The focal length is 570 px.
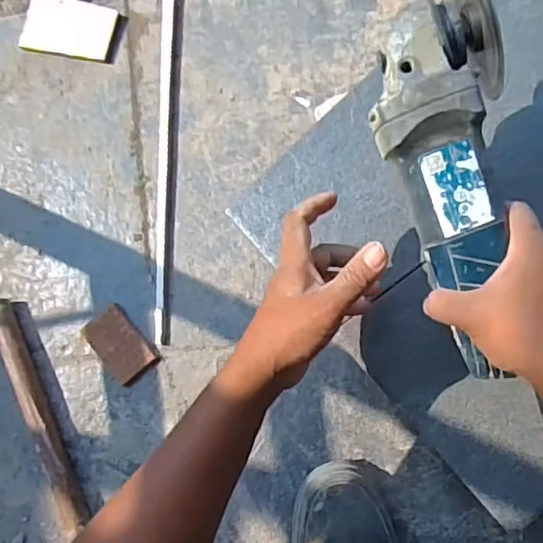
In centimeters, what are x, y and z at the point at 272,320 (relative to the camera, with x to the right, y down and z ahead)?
(0.3, 3.7, 38.1)

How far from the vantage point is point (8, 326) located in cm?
66.8

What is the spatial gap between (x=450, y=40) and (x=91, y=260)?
0.45 m

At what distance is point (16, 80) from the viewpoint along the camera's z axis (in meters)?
0.74

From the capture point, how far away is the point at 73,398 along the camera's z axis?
0.66m

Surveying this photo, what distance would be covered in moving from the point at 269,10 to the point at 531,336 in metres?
0.49

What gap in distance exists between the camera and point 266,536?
0.58 metres

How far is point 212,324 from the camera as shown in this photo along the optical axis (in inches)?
24.97

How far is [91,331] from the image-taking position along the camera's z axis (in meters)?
0.66

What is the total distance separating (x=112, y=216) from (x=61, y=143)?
10.8cm

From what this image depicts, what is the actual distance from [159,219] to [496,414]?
414 mm

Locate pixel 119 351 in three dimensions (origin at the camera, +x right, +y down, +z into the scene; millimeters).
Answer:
(-161, 95, 643)

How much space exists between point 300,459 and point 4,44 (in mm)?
582

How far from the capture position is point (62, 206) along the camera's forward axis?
69.9 centimetres

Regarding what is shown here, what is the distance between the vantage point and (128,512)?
1.157 ft

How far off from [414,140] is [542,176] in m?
0.18

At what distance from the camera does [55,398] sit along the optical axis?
660 mm

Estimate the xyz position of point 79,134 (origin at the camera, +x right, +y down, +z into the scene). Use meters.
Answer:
(-0.210, -0.144, 0.711)

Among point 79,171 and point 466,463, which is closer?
point 466,463
